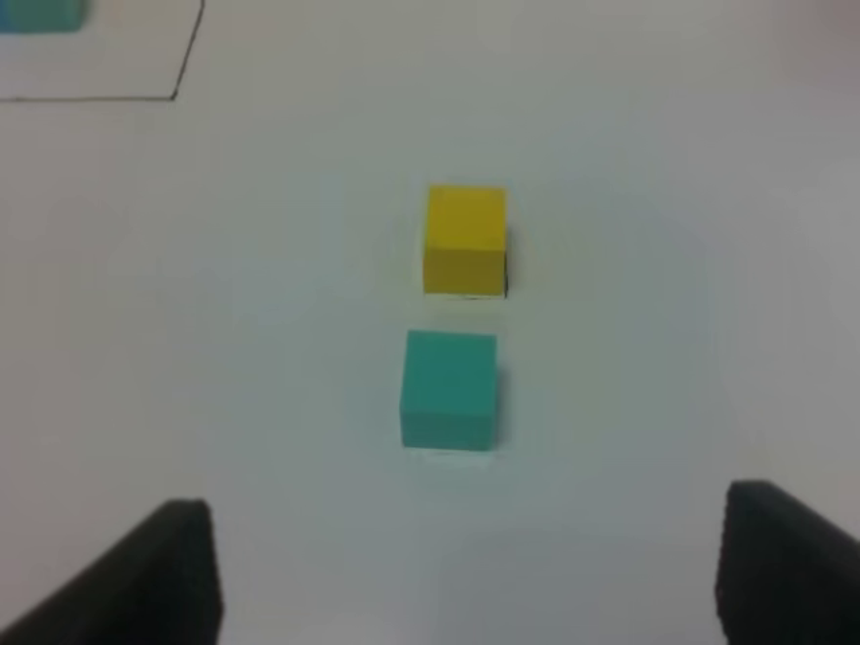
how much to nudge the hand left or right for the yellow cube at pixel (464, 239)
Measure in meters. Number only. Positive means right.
0.021
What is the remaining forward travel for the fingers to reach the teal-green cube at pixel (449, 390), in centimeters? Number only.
21.5
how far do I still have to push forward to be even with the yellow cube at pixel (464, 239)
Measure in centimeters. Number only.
28.4
